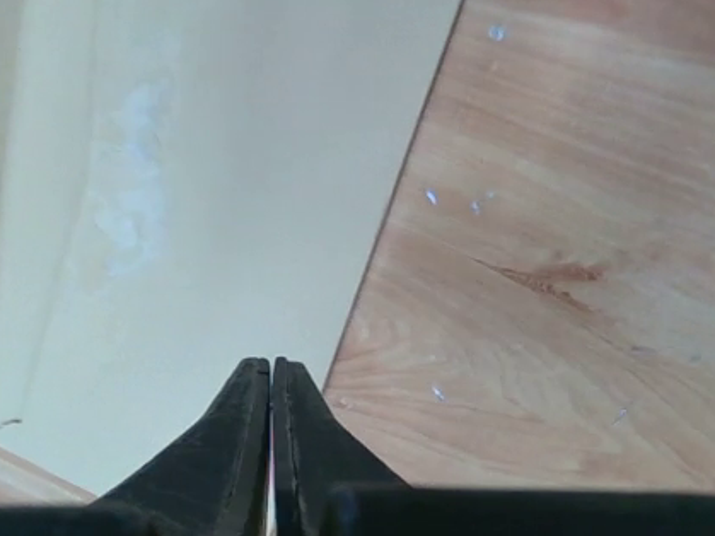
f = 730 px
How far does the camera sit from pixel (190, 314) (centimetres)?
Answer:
Somewhere near 21.0cm.
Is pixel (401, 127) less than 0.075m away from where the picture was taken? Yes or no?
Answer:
No
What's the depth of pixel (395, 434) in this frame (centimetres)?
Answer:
It's 20.9cm away.
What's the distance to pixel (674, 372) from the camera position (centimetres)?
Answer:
That's 18.7cm.
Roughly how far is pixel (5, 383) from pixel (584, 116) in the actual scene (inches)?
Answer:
Roughly 7.6in.
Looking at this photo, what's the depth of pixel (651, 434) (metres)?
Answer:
The camera is 0.193m from pixel (651, 434).
